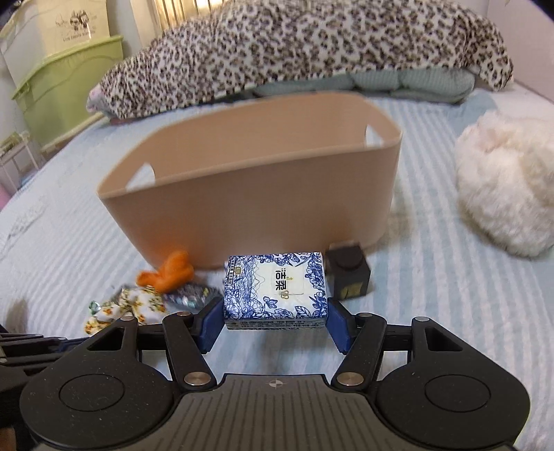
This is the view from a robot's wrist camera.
Depth comparison of the dark cube bottle and the leopard-print blanket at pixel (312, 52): the farther is the leopard-print blanket.
Between the tan bin and the blue-and-white tissue pack, the one more in the foreground is the blue-and-white tissue pack.
The camera depth at the small dark packet is 8.5 inches.
The distance separating the small dark packet at pixel (192, 295) and the leopard-print blanket is roughly 25.5 inches.
To fit around the blue-and-white tissue pack, the fingers should spread 2.0 inches.
